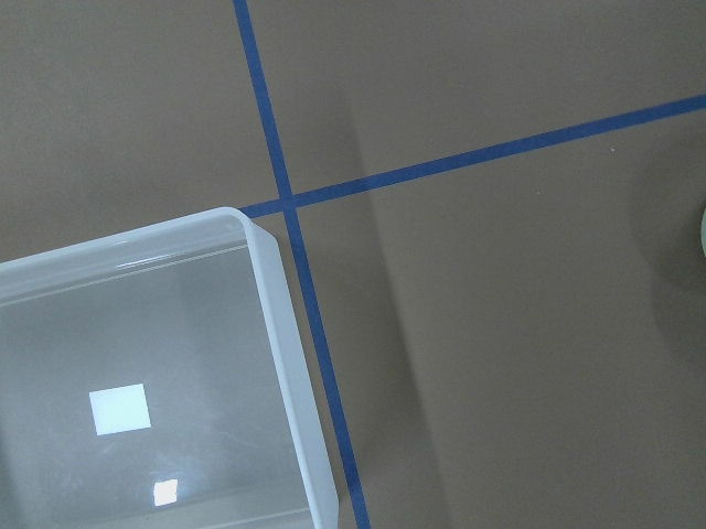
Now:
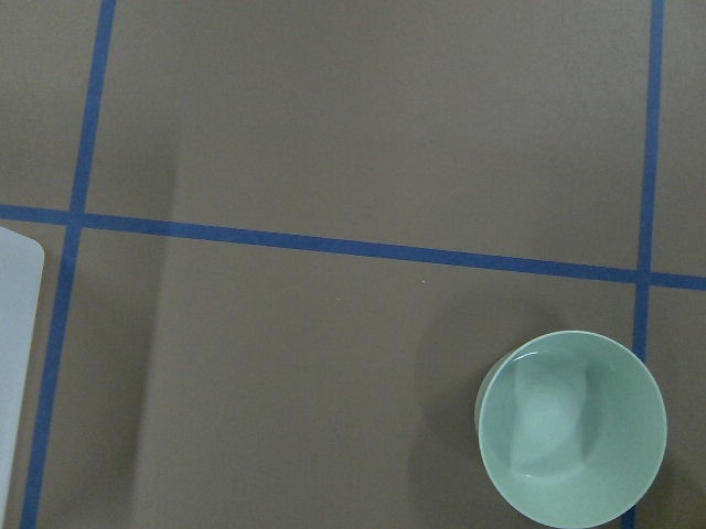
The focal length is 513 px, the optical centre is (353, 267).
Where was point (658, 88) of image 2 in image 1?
out of view
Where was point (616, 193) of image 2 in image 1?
out of view
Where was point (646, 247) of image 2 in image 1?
out of view
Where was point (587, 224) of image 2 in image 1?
out of view
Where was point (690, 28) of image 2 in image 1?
out of view
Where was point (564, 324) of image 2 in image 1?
out of view
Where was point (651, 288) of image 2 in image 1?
out of view
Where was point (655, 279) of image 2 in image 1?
out of view
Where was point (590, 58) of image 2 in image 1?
out of view
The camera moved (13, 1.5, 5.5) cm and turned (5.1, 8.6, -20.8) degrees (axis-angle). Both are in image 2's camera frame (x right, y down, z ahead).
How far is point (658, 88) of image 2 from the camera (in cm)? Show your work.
Same point in image 1: out of view, so can't triangulate
Estimated depth: about 37.0 cm
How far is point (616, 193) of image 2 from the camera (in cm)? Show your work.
Same point in image 1: out of view, so can't triangulate
Estimated depth: about 36.3 cm
